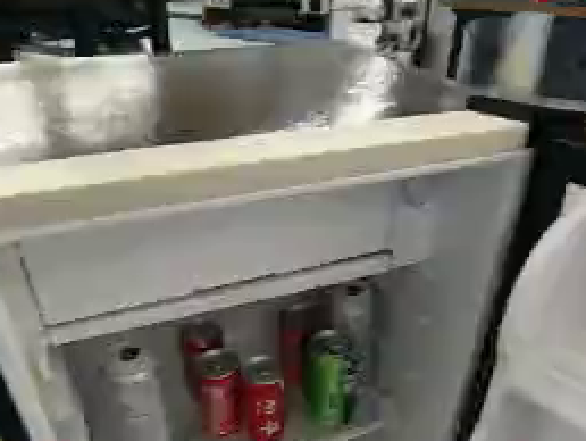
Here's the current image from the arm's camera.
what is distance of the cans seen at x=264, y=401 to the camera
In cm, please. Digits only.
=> 60.7
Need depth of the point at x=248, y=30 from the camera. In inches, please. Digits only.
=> 239.1
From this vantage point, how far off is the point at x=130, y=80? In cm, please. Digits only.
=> 55.6
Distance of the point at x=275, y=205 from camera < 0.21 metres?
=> no
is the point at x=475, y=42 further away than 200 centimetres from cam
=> yes
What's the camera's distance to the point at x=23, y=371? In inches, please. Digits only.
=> 14.3
